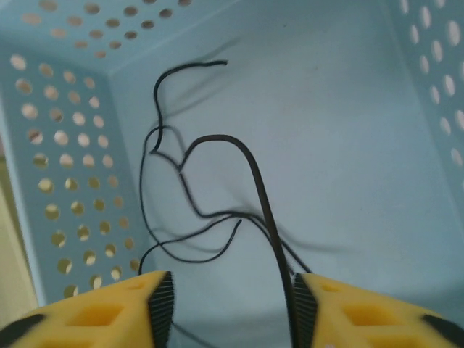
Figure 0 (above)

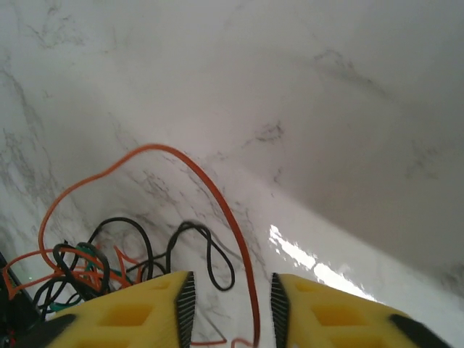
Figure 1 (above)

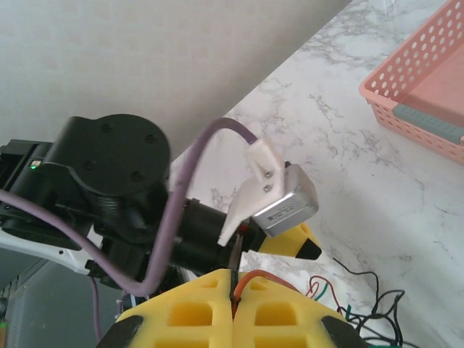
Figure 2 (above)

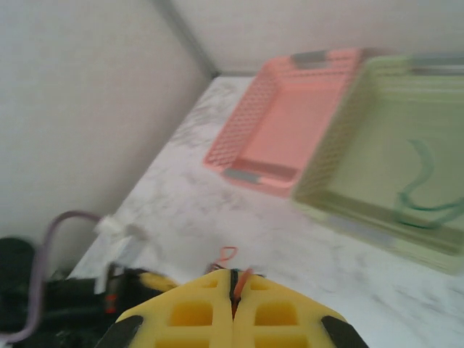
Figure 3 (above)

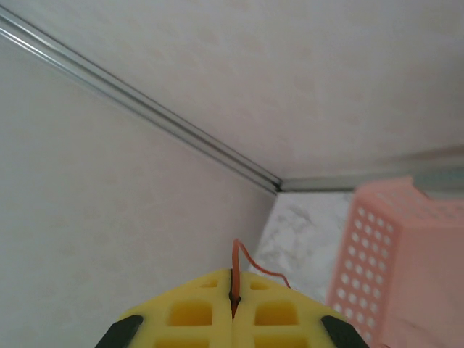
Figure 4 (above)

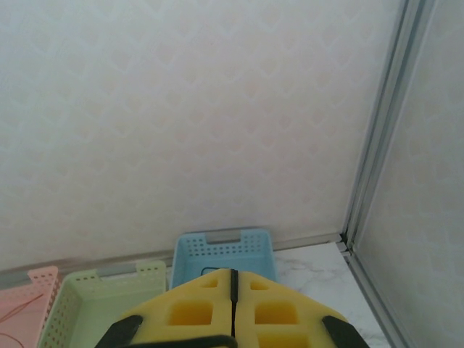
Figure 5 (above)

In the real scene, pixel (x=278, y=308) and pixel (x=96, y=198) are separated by 57.2 cm, point to point.
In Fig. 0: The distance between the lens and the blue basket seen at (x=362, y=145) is 15.7 cm.
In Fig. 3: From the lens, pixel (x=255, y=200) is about 54.2 cm away.
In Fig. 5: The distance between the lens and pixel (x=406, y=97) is 49.0 cm.
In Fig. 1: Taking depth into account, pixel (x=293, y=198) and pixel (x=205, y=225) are 5.3 cm apart.
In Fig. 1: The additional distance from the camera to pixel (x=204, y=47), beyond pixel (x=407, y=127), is 4.1 cm.
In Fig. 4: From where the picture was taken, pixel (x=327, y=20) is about 21.5 cm away.
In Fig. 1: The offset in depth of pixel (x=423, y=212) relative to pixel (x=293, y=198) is -2.6 cm.
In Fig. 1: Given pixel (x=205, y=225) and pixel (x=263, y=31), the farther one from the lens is pixel (x=205, y=225).
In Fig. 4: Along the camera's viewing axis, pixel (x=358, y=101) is 28.9 cm out.
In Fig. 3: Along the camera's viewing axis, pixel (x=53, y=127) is 66.2 cm out.
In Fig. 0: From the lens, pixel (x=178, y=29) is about 19.2 cm away.
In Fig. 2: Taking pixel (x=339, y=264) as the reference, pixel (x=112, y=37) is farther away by 17.0 cm.
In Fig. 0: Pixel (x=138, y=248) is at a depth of 20.3 cm.
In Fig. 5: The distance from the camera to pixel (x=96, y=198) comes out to 56.9 cm.
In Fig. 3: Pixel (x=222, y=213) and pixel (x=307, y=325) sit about 50.7 cm from each other.
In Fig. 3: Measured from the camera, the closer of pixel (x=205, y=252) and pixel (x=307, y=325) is pixel (x=307, y=325).
